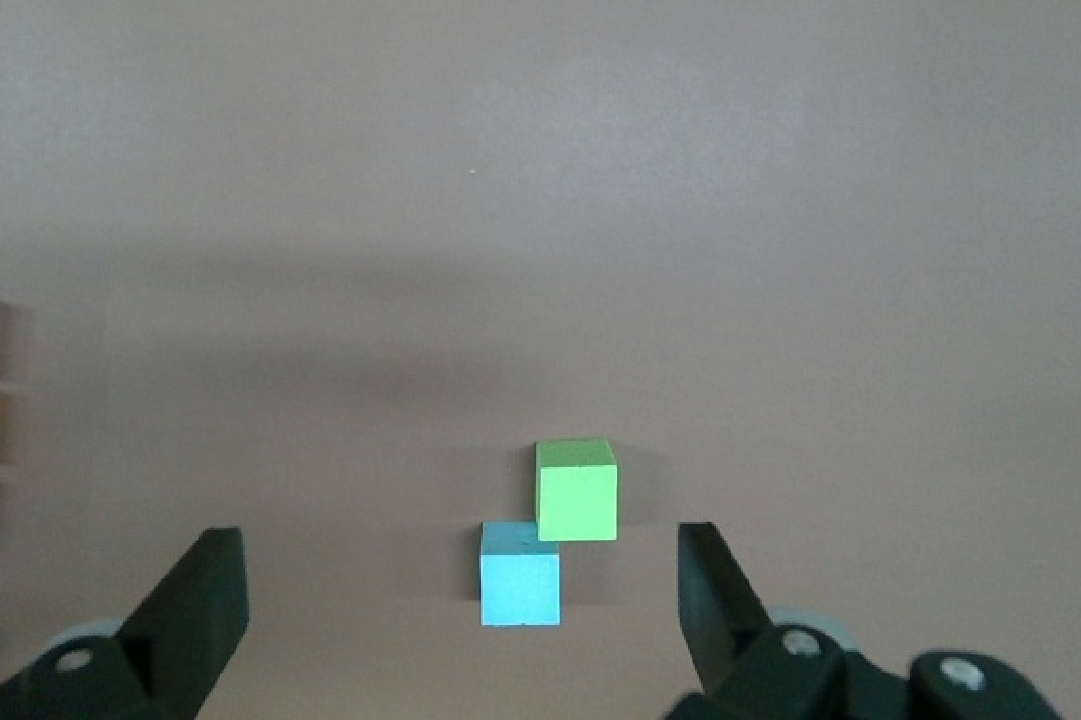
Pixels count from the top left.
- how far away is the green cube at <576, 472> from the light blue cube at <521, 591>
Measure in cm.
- roughly 10.5 cm
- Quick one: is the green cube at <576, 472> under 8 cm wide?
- yes
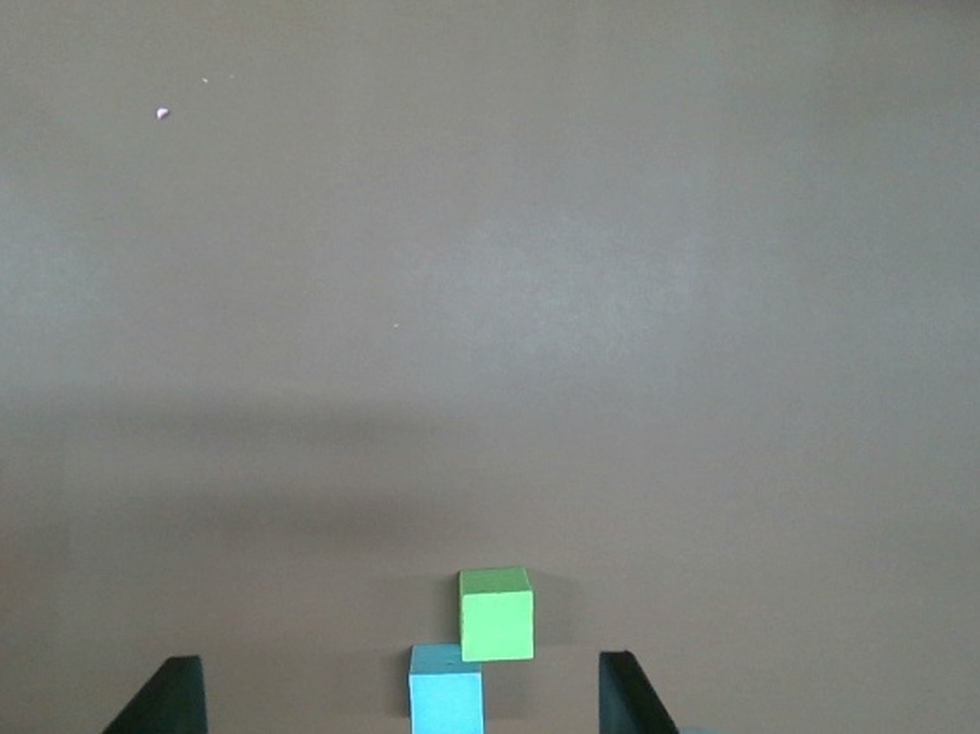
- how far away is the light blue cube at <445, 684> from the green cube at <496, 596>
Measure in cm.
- roughly 8.9 cm
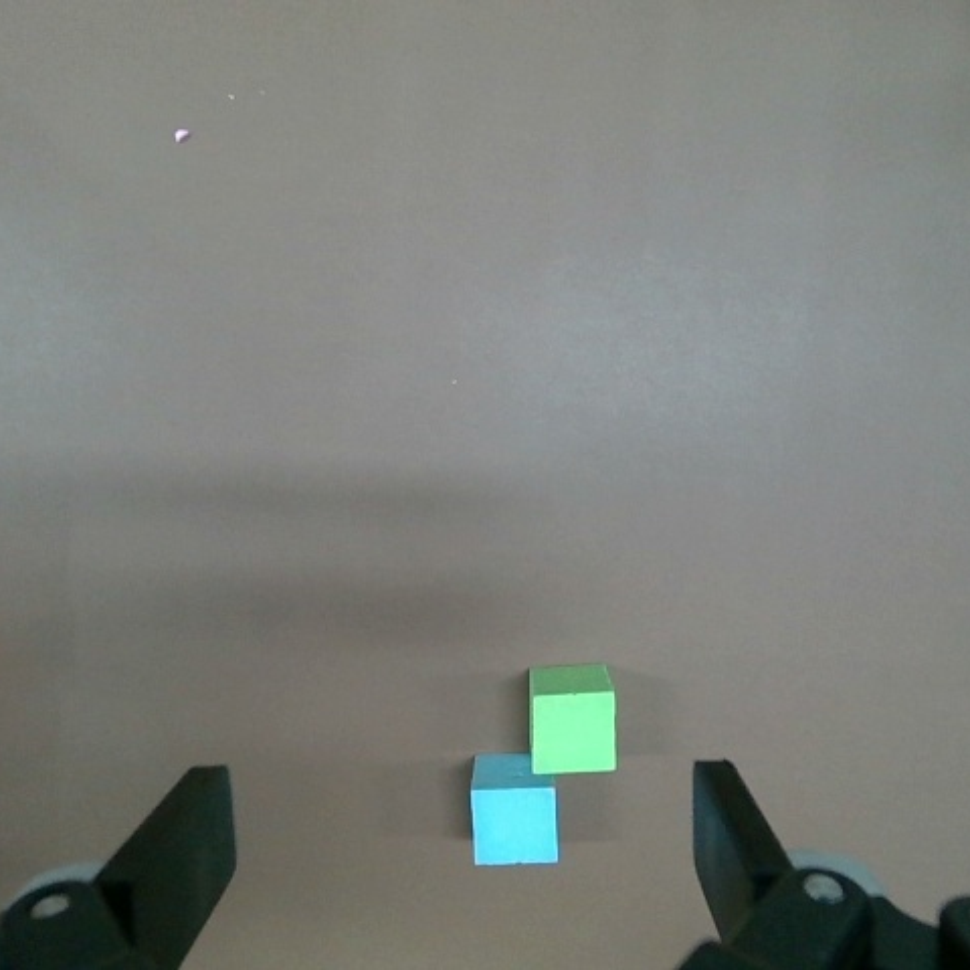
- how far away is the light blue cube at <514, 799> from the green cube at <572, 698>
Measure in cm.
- roughly 8.7 cm
